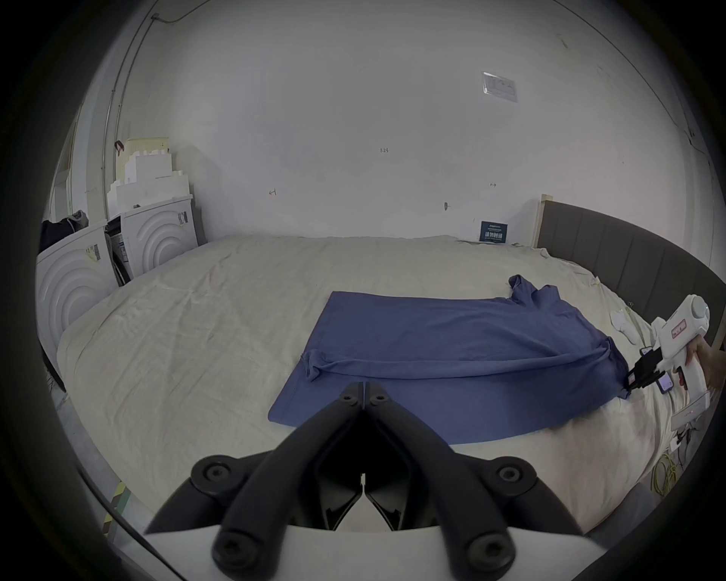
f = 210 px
Prompt: Do you think point 258,194 or point 475,299 is closer to the camera?
Response: Point 475,299

Prompt: Which is the more faraway one, point 381,221 or point 233,367?
Response: Point 381,221

Prompt: quick q: point 412,442 under 90 millimetres from the cam? Return a boolean.
Response: True

Prompt: Check whether the distance from the camera to point 378,179 is below 2000 millimetres. Return a boolean.
Response: True

Prompt: So how far away from us is point 218,348 in this picture, in millimetres? A rough figure will do. Write numbers in words.
Response: Three hundred twenty-one millimetres

